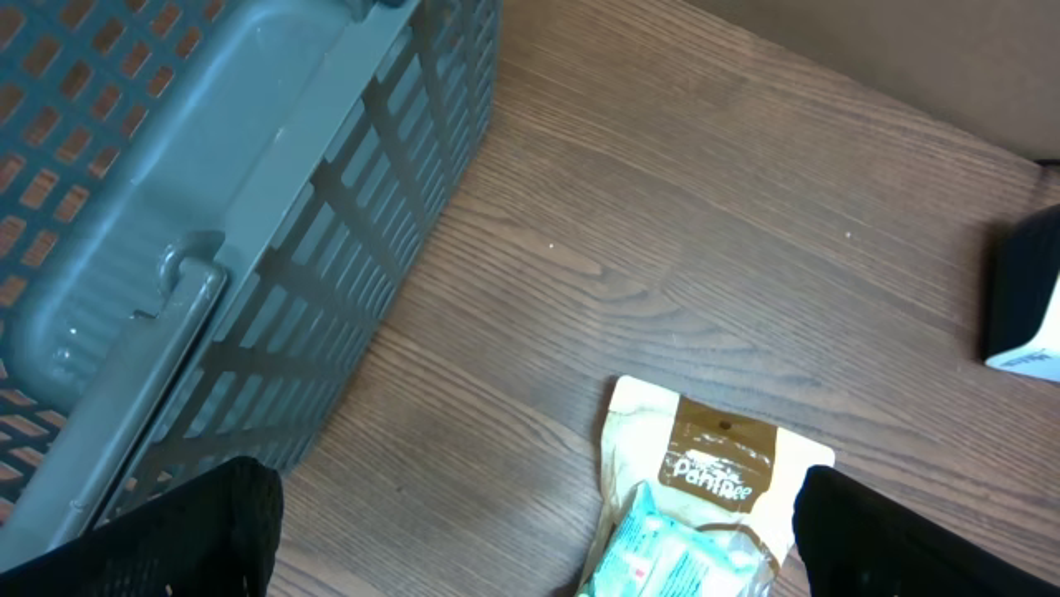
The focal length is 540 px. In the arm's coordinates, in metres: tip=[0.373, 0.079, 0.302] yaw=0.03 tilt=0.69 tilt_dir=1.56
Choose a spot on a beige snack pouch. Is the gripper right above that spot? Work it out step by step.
Beige snack pouch: at (719, 465)
Spot straight below the gripper: (516, 441)
Gap right in the picture ≈ 0.134 m
Gap up in the picture ≈ -0.013 m
Picture right, in the arm's axes = (cos(yaw), sin(yaw)) = (cos(0.03), sin(0.03)) = (1.000, 0.030)
Picture up, in the arm's axes = (-sin(yaw), cos(yaw)) = (-0.030, 1.000)
Move = gap right · picture right + gap up · picture up = 0.134 · (1.000, 0.030) + (-0.013) · (-0.030, 1.000) = (0.134, -0.009) m
Goal = tip + move = (0.373, 0.079) + (0.134, -0.009) = (0.507, 0.070) m
Length of the move = √(0.134² + (-0.009)²) = 0.134 m
Lined up (within 0.02 m)? 0.134 ≥ 0.02, so no
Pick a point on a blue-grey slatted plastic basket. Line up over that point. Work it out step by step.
Blue-grey slatted plastic basket: at (240, 138)
Spot straight below the gripper: (516, 441)
Gap right in the picture ≈ -0.224 m
Gap up in the picture ≈ 0.232 m
Picture right, in the arm's axes = (cos(yaw), sin(yaw)) = (cos(0.03), sin(0.03)) = (1.000, 0.030)
Picture up, in the arm's axes = (-sin(yaw), cos(yaw)) = (-0.030, 1.000)
Move = gap right · picture right + gap up · picture up = -0.224 · (1.000, 0.030) + 0.232 · (-0.030, 1.000) = (-0.231, 0.225) m
Goal = tip + move = (0.373, 0.079) + (-0.231, 0.225) = (0.142, 0.304) m
Length of the move = √((-0.231)² + 0.225²) = 0.322 m
Lined up already (within 0.02 m)? 0.322 ≥ 0.02, so no
